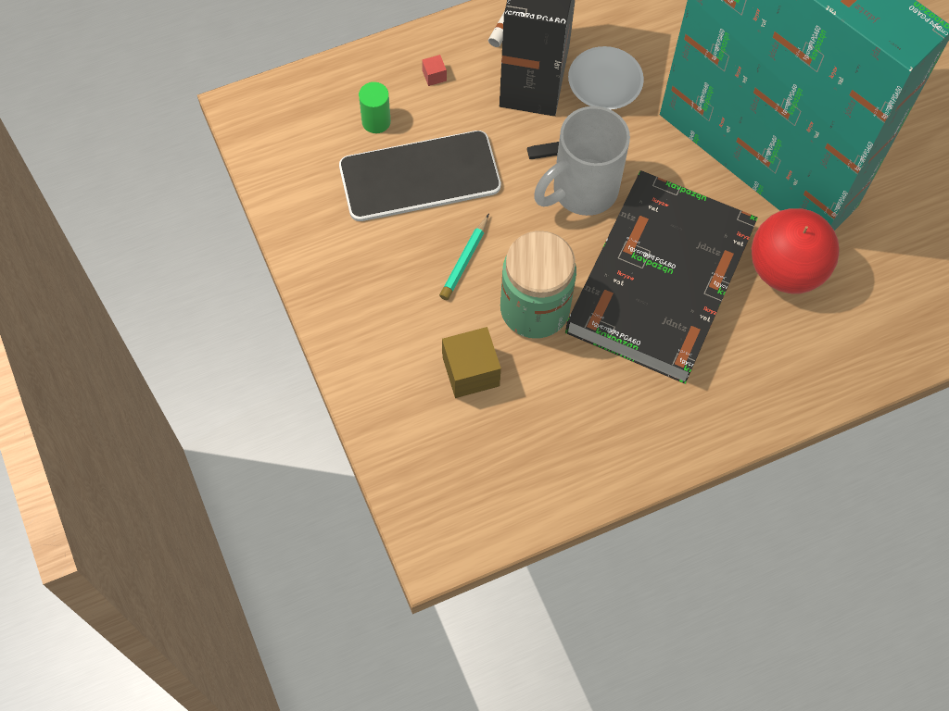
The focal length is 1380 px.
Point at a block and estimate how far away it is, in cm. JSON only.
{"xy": [471, 362], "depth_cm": 128.7}
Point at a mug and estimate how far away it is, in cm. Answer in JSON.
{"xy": [579, 177], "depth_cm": 133.7}
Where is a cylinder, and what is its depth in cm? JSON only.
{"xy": [374, 107], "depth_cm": 139.2}
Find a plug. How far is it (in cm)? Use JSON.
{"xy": [543, 150], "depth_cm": 142.4}
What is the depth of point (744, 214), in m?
1.370
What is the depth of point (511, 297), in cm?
128.4
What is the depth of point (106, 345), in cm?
156.6
